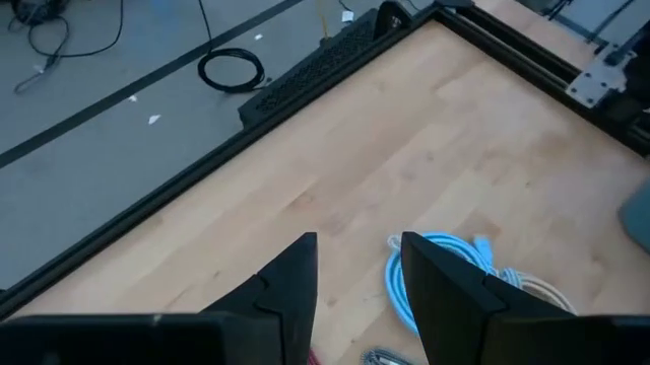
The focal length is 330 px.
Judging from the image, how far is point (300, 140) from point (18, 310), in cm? 40.9
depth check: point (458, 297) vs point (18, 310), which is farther point (18, 310)
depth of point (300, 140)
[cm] 51.3
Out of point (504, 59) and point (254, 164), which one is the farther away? point (504, 59)
